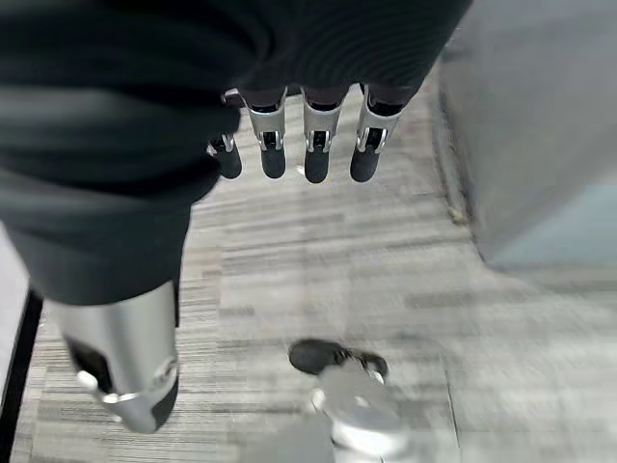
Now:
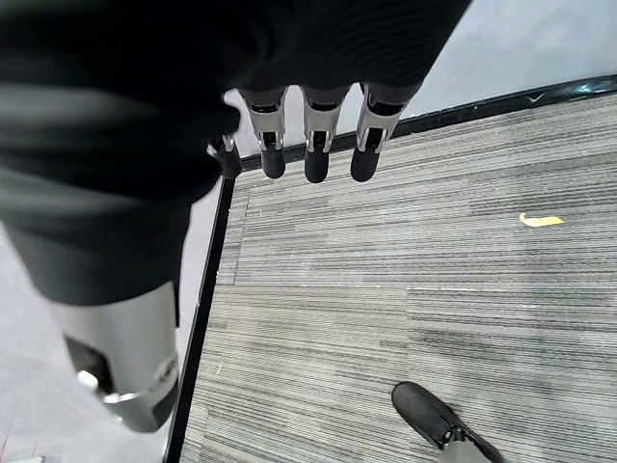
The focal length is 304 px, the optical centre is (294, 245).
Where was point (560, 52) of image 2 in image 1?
hidden
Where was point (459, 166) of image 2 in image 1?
hidden
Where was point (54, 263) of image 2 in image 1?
on the gripper
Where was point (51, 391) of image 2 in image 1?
out of view
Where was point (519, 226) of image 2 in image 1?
[295, 173]
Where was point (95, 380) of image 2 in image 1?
on the gripper
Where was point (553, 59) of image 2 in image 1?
hidden
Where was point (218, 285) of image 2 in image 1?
hidden
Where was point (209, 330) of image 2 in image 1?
hidden
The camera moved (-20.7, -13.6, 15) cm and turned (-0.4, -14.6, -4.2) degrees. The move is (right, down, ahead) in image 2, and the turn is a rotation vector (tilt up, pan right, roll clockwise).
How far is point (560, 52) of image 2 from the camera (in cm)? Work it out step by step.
Same point in image 1: hidden, so can't triangulate
Estimated depth ≈ 50.6 cm
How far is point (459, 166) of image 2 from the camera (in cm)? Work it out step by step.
Same point in image 1: hidden, so can't triangulate
Estimated depth ≈ 64.3 cm
